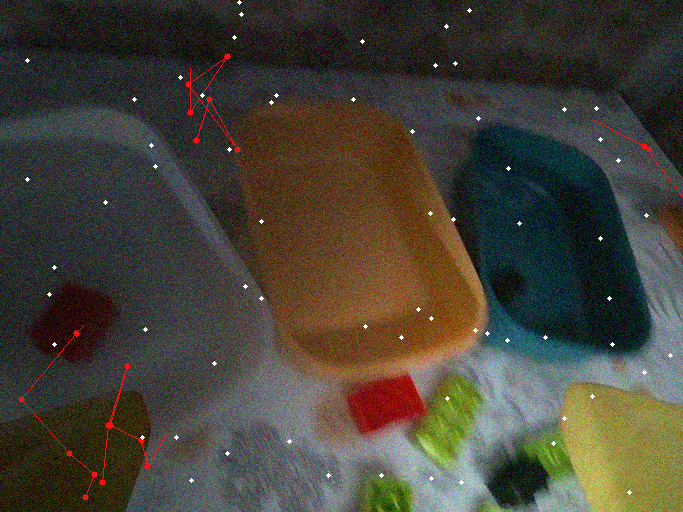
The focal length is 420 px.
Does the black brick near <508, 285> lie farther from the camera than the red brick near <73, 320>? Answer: yes
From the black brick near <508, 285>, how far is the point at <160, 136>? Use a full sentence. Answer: The actual distance between the black brick near <508, 285> and the point at <160, 136> is close to 31.2 cm.
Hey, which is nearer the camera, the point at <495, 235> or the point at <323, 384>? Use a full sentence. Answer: Of the point at <323, 384> and the point at <495, 235>, the one nearer the lens is the point at <323, 384>.
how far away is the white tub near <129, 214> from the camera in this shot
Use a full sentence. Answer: From the look of it, the white tub near <129, 214> is 33.5 cm from the camera.
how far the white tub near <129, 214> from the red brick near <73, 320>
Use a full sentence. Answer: Measured point to point, the white tub near <129, 214> and the red brick near <73, 320> are 10.6 cm apart.
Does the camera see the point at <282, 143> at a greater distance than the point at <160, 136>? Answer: yes
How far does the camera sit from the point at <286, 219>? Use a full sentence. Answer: From the look of it, the point at <286, 219> is 37.6 cm from the camera.
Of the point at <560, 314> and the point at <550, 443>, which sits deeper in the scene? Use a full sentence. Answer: Given the point at <560, 314> and the point at <550, 443>, the farther one from the lens is the point at <560, 314>.
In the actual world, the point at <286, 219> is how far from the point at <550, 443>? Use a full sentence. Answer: The distance from the point at <286, 219> to the point at <550, 443> is 28.9 cm.
